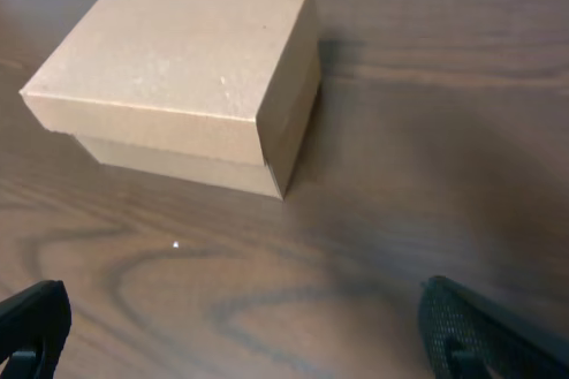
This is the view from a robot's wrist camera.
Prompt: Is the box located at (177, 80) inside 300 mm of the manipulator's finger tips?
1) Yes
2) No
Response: 1)

